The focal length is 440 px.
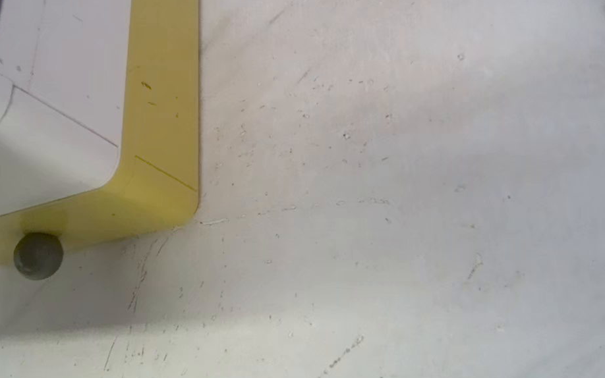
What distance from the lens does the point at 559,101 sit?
0.23 m

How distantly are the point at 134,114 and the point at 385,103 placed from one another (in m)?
0.14

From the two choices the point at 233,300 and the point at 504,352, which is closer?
the point at 504,352

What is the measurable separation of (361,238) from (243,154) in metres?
0.09

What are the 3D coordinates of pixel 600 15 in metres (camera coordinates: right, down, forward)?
(0.146, -0.080, 0.233)

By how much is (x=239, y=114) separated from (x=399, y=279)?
0.472 ft

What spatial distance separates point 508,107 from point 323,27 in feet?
0.40

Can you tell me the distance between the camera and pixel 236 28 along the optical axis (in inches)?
12.56

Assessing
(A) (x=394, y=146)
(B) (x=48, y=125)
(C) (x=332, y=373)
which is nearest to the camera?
(B) (x=48, y=125)

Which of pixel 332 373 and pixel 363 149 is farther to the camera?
pixel 363 149

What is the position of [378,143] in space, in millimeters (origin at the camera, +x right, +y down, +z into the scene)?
(41, -24, 254)

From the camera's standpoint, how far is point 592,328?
0.20 m

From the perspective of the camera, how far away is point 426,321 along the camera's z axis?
0.717ft

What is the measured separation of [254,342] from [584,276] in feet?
0.52

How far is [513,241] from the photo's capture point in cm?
21.6

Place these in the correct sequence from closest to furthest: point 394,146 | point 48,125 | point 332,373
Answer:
point 48,125, point 332,373, point 394,146

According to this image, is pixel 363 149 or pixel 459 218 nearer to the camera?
pixel 459 218

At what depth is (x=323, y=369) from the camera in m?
0.23

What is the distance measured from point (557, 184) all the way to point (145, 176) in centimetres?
20.6

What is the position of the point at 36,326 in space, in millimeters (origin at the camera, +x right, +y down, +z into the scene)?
(-192, 92, 304)

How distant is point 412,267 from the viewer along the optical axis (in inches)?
8.98

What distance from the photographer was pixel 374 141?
0.26m

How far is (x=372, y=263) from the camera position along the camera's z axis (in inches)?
9.27
